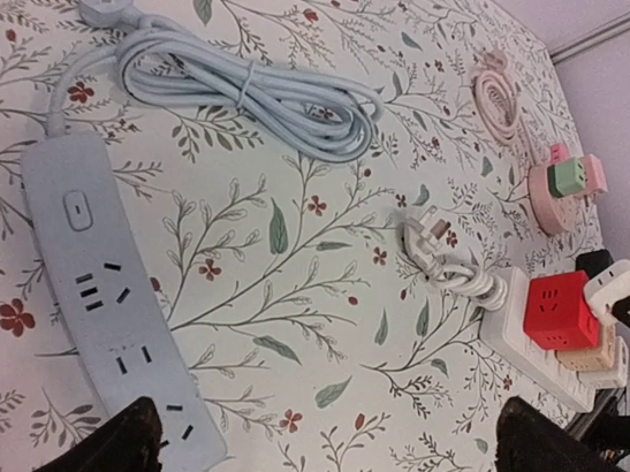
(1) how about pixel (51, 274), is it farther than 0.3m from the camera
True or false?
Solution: False
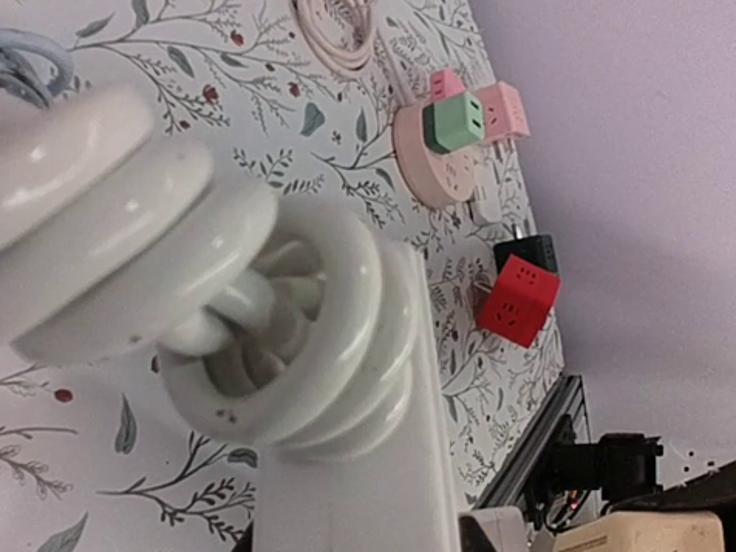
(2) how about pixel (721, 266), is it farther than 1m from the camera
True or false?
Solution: False
